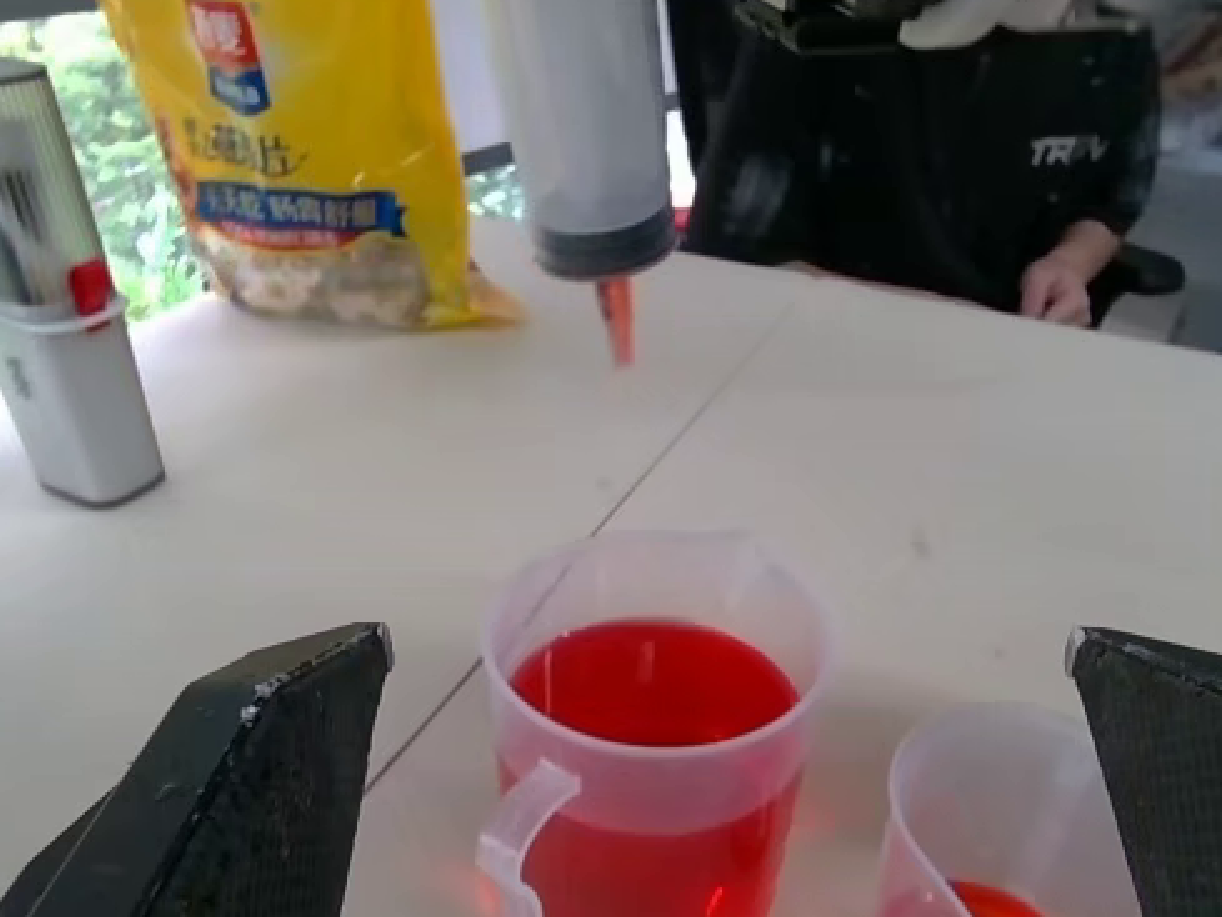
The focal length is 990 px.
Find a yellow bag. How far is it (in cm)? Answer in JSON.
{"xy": [298, 141], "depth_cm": 54.6}
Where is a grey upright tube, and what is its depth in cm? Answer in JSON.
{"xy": [33, 281], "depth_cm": 40.6}
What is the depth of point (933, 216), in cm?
92.3
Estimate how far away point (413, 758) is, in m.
0.355
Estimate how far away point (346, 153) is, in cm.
55.7
